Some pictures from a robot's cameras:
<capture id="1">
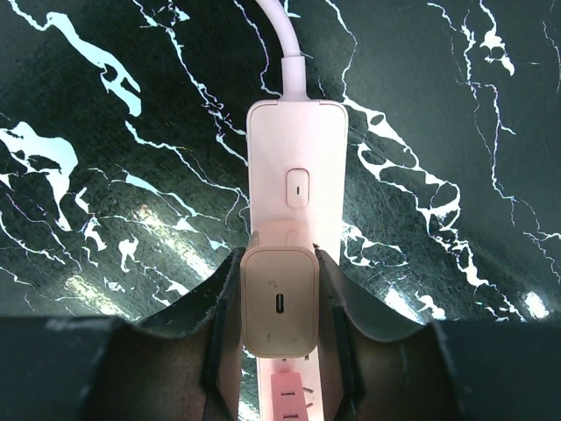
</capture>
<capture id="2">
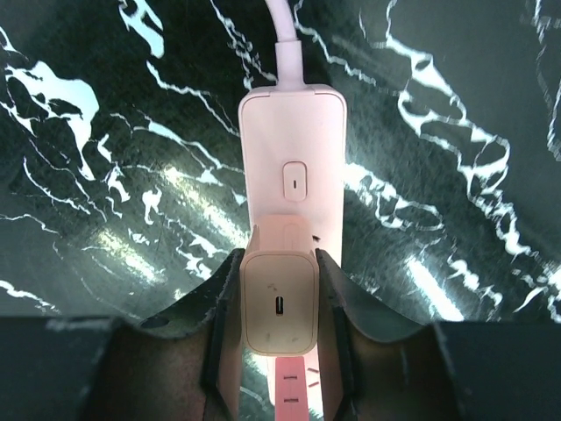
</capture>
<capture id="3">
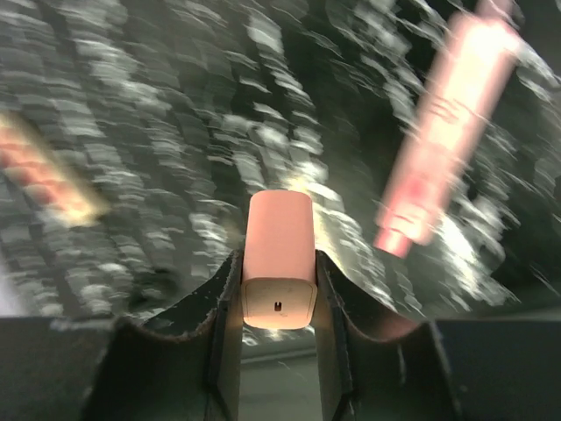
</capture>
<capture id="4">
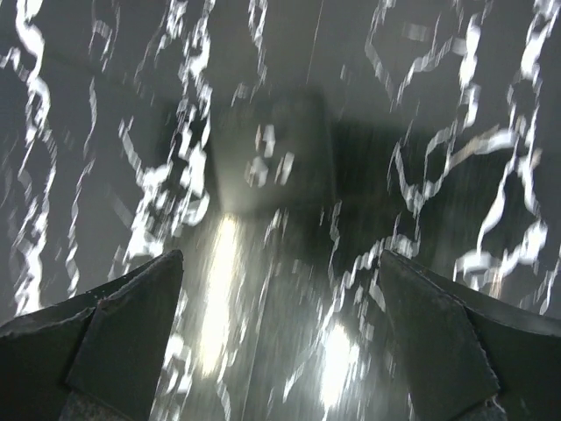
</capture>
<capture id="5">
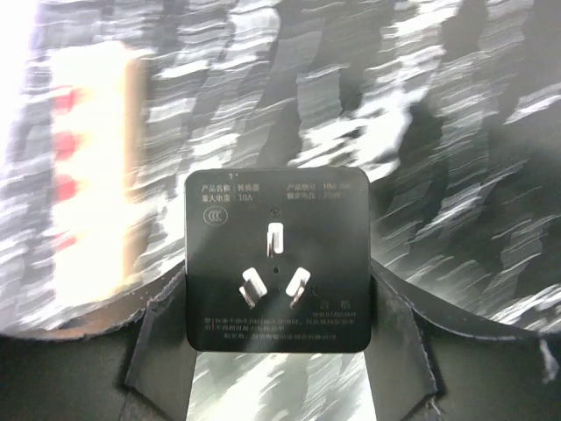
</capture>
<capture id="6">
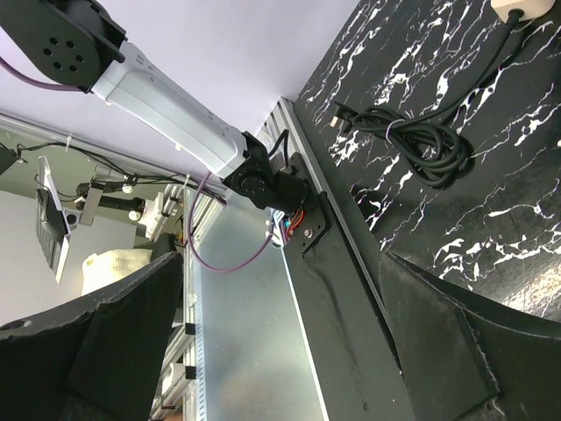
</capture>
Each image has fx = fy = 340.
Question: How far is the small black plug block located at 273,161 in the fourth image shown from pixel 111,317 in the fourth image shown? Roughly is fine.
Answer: They're about 16 centimetres apart.

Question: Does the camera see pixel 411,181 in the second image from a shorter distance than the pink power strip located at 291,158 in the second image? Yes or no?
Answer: No.

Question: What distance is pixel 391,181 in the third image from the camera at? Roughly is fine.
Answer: Its depth is about 37 centimetres.

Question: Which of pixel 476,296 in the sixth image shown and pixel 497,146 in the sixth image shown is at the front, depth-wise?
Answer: Pixel 476,296 in the sixth image shown is in front.

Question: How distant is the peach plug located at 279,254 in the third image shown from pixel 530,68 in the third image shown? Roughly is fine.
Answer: Around 32 centimetres, point to point.

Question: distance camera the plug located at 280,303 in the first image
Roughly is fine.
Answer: Roughly 12 centimetres from the viewpoint.

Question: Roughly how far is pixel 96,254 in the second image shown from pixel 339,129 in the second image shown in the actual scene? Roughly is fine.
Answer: Roughly 16 centimetres in a straight line.

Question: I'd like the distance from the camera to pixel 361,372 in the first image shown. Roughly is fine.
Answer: Somewhere near 6 centimetres.

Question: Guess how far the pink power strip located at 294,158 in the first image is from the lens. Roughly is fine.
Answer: Roughly 15 centimetres.

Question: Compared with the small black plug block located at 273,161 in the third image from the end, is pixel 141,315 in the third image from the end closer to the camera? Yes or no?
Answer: Yes.

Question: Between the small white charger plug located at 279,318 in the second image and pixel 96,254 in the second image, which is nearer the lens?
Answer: Should be the small white charger plug located at 279,318 in the second image.

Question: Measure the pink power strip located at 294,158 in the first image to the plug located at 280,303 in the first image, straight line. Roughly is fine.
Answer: That's roughly 6 centimetres.

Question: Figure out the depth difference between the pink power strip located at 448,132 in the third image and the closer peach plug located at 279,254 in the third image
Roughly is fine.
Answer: I'd say 19 centimetres.

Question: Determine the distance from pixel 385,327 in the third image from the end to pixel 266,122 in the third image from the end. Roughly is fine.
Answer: Best guess: 16 centimetres.

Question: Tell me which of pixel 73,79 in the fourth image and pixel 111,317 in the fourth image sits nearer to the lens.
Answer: Pixel 111,317 in the fourth image is closest.

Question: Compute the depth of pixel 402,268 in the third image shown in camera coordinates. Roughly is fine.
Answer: 39 centimetres from the camera.

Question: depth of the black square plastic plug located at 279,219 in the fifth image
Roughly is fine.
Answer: Maybe 11 centimetres.

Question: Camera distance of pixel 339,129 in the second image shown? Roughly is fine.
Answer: 14 centimetres.

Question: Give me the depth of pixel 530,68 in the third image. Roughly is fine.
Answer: About 30 centimetres.

